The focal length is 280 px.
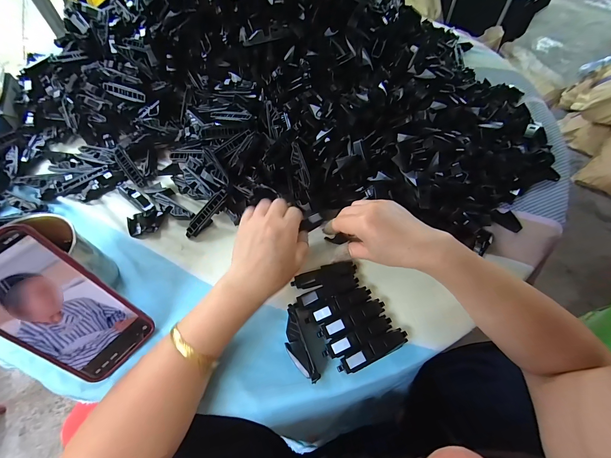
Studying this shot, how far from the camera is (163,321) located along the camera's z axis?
31.5cm

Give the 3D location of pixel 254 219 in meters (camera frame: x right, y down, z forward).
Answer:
(-0.055, -0.010, 0.299)

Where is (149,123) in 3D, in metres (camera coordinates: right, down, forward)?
(-0.272, -0.184, 0.484)

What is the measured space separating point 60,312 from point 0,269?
0.057m

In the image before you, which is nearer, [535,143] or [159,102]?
[535,143]

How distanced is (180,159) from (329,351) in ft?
1.209

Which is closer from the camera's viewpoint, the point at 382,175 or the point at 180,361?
the point at 180,361

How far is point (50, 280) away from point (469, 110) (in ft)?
1.869

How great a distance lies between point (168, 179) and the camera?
0.436m

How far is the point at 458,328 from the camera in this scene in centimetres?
30.7

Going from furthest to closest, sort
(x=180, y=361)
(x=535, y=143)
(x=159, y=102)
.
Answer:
(x=159, y=102), (x=535, y=143), (x=180, y=361)

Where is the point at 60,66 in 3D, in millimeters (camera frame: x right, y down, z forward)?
(-447, -297, 506)

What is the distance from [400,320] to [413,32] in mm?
475

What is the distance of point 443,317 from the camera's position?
1.018ft

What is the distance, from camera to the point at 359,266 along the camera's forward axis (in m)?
0.355

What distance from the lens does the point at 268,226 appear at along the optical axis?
0.937 ft

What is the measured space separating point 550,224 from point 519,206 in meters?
0.043

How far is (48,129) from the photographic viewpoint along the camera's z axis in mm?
485

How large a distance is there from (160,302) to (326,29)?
520 millimetres

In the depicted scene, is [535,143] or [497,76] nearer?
[535,143]

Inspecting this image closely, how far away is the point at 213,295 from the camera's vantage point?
0.894 feet

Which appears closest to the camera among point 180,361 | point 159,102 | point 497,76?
point 180,361

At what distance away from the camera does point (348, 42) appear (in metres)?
0.496
